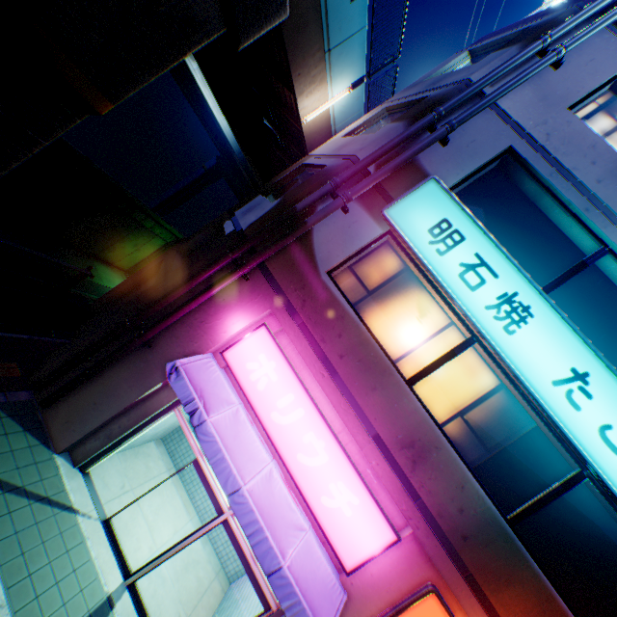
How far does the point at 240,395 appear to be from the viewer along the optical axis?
6660 millimetres

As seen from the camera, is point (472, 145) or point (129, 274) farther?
point (129, 274)

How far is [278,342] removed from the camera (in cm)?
636

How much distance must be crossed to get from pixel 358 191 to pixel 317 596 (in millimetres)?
7264

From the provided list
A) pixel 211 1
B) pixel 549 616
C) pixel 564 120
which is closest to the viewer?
pixel 549 616

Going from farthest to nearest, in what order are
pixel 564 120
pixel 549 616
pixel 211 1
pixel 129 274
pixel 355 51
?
1. pixel 129 274
2. pixel 355 51
3. pixel 564 120
4. pixel 211 1
5. pixel 549 616

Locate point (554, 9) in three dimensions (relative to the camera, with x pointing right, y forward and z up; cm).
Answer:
(617, 773, 750)

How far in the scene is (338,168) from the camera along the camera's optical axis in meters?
6.82

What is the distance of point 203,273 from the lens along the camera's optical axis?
6363 mm

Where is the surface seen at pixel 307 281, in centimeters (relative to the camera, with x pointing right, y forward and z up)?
(-3, 640, 55)

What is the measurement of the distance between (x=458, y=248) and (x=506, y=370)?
2.43 m

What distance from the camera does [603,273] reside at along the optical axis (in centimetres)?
623

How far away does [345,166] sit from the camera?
680 cm

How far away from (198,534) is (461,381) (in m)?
6.04

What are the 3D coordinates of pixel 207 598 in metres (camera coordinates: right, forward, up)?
(-2.47, 7.56, -7.10)

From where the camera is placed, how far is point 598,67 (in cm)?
643

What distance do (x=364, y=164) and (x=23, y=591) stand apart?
930cm

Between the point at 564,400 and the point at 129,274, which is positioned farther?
the point at 129,274

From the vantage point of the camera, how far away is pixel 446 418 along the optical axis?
6.09 m

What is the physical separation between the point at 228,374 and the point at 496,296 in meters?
5.63

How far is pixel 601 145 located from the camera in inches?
240

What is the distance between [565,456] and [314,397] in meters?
4.68

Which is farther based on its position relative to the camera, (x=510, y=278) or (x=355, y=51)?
(x=355, y=51)
